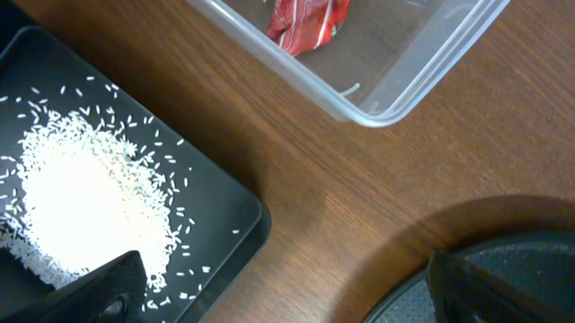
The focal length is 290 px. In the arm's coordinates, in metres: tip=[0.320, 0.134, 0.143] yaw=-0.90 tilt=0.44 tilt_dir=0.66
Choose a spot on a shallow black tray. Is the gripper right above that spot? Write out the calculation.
Shallow black tray: pixel (40, 65)
Where the gripper would land: (286, 198)
Error right in the image ≈ -0.202 m
Error up in the image ≈ 0.108 m
Image right, in the arm's axes = (cos(yaw), sin(yaw)) = (cos(-0.90), sin(-0.90)) = (0.622, -0.783)
Image up, in the arm's axes = (-sin(yaw), cos(yaw)) = (0.783, 0.622)
Move = error right × image right + error up × image up = -0.202 × (0.622, -0.783) + 0.108 × (0.783, 0.622) = (-0.041, 0.225) m
New position = tip + move = (0.320, 0.134) + (-0.041, 0.225) = (0.279, 0.359) m
Length of the move = √((-0.041)² + 0.225²) = 0.229 m
Lined up (within 0.02 m)? 0.229 ≥ 0.02, so no
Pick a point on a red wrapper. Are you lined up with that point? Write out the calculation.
Red wrapper: pixel (306, 22)
Where the gripper would land: (286, 198)
Error right in the image ≈ 0.014 m
Error up in the image ≈ 0.136 m
Image right, in the arm's axes = (cos(yaw), sin(yaw)) = (cos(-0.90), sin(-0.90)) = (0.622, -0.783)
Image up, in the arm's axes = (-sin(yaw), cos(yaw)) = (0.783, 0.622)
Move = error right × image right + error up × image up = 0.014 × (0.622, -0.783) + 0.136 × (0.783, 0.622) = (0.115, 0.074) m
New position = tip + move = (0.320, 0.134) + (0.115, 0.074) = (0.435, 0.208) m
Length of the move = √(0.115² + 0.074²) = 0.137 m
Lined up (within 0.02 m)? 0.137 ≥ 0.02, so no
